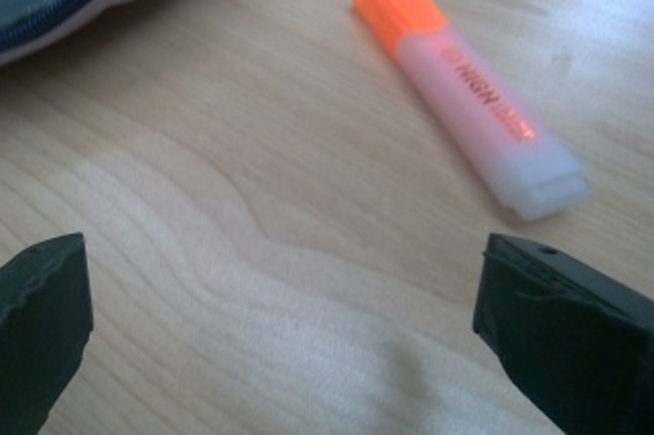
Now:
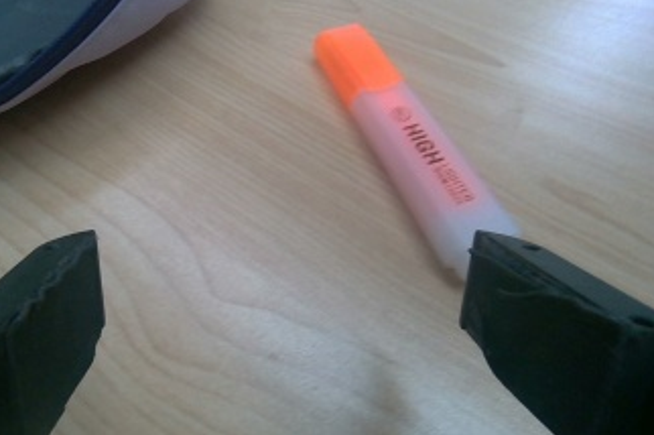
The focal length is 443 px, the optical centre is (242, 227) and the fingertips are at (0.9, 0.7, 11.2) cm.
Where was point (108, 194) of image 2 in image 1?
[147, 137]
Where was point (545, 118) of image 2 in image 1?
[592, 64]
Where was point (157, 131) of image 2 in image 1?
[194, 76]
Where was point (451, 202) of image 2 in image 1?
[511, 140]
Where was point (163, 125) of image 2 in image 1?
[200, 70]
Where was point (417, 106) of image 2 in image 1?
[467, 48]
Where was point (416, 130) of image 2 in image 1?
[468, 70]
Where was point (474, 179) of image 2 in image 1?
[531, 119]
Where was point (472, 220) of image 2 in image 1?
[533, 158]
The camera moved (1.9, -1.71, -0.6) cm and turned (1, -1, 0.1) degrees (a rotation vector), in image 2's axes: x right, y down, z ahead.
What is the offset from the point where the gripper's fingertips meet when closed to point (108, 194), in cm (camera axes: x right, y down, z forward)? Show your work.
In image 1: (147, 137)
Lens distortion: small
Without the rotation = (147, 137) rotated by (-1, 1, -0.1) degrees = (155, 145)
Parallax in y = 145 - 194 = -49 px
Pixels from centre = 145 - 227 = -82 px
Depth = (focal length × move down - pixels from centre × move ahead) / parallax = (443 × (-1.71) - (-82) × (-0.6)) / (-49) = (-757.53 - 49.2) / (-49) = -806.73 / (-49) = 16.5 cm
Right of the camera = (x - centre x) × depth / focal length = (108 - 242) × 16.5 / 443 = -5.0 cm
Down from the camera = (y - centre y) × depth / focal length = (194 - 227) × 16.5 / 443 = -1.2 cm
From the fingertips = (right, down, depth) - fingertips = (-5.0, -1.2, 16.5) - (0.9, 0.7, 11.2) = (-5.9, -1.9, 5.3) cm
Would closing now pinch that exact spot? no
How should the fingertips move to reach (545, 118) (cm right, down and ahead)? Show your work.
In image 1: (592, 64)
Lens distortion: small
Without the rotation = (592, 64) rotated by (-1, 1, -0.1) degrees = (602, 70)
Parallax in x = 602 - 545 = 57 px
Pixels from centre = 602 - 242 = 360 px
Depth = (focal length × move right - pixels from centre × move ahead) / parallax = (443 × 1.9 - 360 × (-0.6)) / 57 = (841.7 - (-216)) / 57 = 1057.7 / 57 = 18.6 cm
Right of the camera = (x - centre x) × depth / focal length = (545 - 242) × 18.6 / 443 = 12.7 cm
Down from the camera = (y - centre y) × depth / focal length = (118 - 227) × 18.6 / 443 = -4.6 cm
From the fingertips = (right, down, depth) - fingertips = (12.7, -4.6, 18.6) - (0.9, 0.7, 11.2) = (11.8, -5.3, 7.4) cm
Would closing now pinch that exact spot? no
